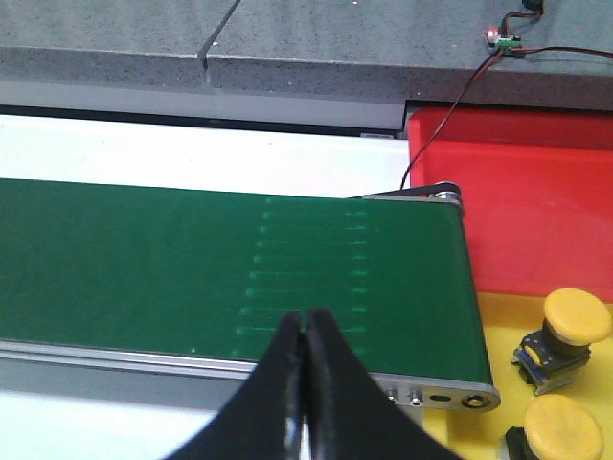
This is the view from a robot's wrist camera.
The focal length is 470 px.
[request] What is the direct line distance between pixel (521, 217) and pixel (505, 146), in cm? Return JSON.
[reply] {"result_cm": 11.3}
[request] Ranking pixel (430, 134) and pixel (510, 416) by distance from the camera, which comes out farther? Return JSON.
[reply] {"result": "pixel (430, 134)"}
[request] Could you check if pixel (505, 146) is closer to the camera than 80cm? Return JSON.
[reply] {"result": true}
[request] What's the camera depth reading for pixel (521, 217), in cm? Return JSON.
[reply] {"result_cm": 45.5}
